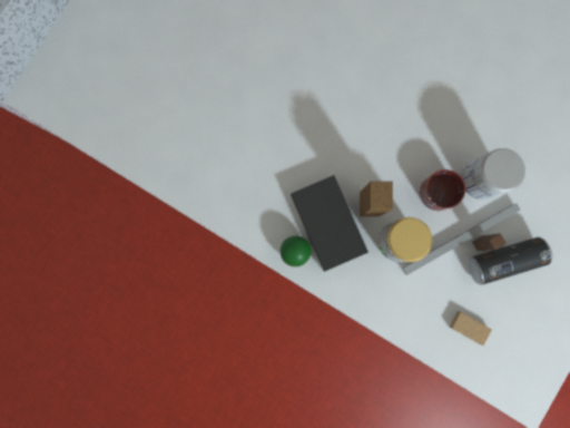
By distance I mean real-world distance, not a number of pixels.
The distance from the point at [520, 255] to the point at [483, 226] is 0.080m.
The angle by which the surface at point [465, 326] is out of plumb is 89 degrees.
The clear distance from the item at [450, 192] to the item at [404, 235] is 0.047m.
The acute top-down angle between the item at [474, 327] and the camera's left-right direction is 29 degrees.
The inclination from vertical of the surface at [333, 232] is 90 degrees.
